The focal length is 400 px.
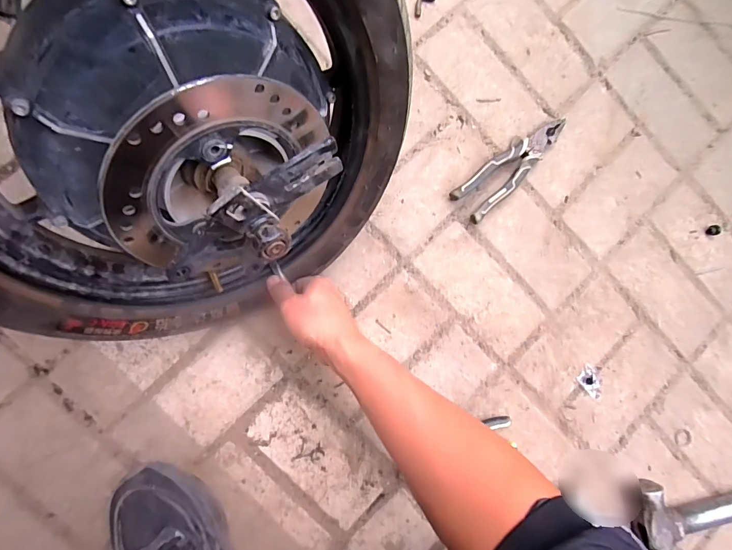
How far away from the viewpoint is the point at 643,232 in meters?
0.571

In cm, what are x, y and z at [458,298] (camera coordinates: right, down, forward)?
(12.5, 3.2, 53.2)

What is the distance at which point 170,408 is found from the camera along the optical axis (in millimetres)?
474

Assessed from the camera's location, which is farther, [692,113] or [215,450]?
[692,113]

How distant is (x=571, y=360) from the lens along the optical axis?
0.544 m

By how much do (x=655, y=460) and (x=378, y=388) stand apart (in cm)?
48.3

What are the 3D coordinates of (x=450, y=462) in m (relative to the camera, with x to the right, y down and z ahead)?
(0.062, 0.136, 0.286)

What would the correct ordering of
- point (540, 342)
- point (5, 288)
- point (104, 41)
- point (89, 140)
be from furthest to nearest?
point (540, 342) → point (5, 288) → point (89, 140) → point (104, 41)

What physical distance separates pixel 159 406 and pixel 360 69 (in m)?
0.419

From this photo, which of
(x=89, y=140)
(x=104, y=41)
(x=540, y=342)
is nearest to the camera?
(x=104, y=41)

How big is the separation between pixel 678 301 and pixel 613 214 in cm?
16.5

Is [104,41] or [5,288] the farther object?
[5,288]

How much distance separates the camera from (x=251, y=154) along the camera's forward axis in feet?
1.068

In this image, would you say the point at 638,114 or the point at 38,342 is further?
the point at 638,114

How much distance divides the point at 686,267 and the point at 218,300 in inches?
25.84

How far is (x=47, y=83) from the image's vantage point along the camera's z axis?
23.1 cm

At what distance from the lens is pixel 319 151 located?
0.944 feet

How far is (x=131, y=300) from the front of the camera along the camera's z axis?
373 mm

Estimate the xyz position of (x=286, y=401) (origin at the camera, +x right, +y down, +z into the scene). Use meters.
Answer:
(-0.097, 0.155, 0.496)

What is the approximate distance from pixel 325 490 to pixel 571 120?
600 millimetres

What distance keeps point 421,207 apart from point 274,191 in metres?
0.280

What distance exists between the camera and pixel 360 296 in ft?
1.684

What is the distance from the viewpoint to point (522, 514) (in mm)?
255
